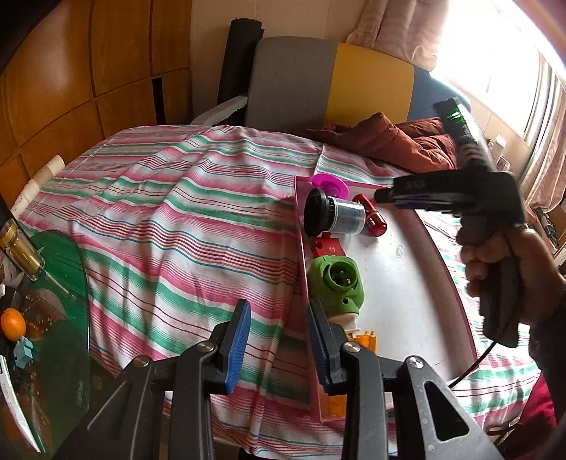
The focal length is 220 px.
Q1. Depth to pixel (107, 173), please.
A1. Close to 36 cm.

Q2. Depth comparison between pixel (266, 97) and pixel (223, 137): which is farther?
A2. Pixel (266, 97) is further away.

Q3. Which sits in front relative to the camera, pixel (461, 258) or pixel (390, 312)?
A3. Pixel (461, 258).

